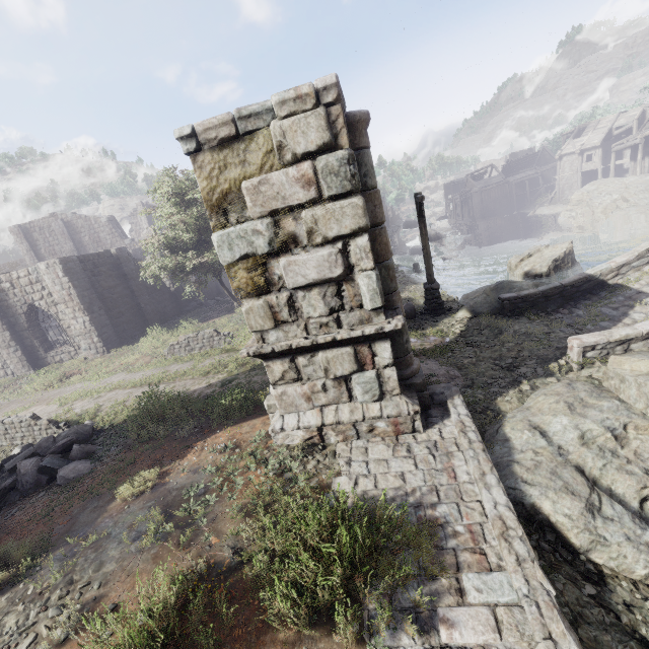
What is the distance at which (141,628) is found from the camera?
11.6 feet

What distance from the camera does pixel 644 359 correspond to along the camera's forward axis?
259 inches

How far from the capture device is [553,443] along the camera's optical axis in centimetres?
578

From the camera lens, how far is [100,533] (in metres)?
5.58

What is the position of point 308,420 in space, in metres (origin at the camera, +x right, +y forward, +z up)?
(-0.32, 6.57, -1.94)

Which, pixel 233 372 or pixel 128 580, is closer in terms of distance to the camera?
pixel 128 580

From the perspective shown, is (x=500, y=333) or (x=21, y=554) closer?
(x=21, y=554)

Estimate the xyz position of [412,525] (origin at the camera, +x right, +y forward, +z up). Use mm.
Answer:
(1240, 4586, -2845)

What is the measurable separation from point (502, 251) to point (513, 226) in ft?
58.0

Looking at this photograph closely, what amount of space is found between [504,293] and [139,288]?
23.0 meters

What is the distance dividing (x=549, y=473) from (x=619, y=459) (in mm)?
1314

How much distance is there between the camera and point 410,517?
4281mm

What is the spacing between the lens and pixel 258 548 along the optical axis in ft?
15.0

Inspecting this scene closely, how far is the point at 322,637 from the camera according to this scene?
3.59m

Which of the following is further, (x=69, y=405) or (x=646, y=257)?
(x=69, y=405)

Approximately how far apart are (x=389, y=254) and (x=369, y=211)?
86 cm

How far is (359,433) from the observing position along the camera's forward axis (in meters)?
6.45

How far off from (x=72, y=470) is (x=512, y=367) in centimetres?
1109

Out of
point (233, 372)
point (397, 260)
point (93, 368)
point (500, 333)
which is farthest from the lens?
point (397, 260)

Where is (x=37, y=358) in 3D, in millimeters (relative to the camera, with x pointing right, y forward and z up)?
(-17566, 19828, -2076)

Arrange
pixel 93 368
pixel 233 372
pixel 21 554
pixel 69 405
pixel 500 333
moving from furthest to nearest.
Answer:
1. pixel 93 368
2. pixel 69 405
3. pixel 233 372
4. pixel 500 333
5. pixel 21 554

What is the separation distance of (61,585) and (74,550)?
542 mm

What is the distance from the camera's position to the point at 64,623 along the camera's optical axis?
4.19 meters
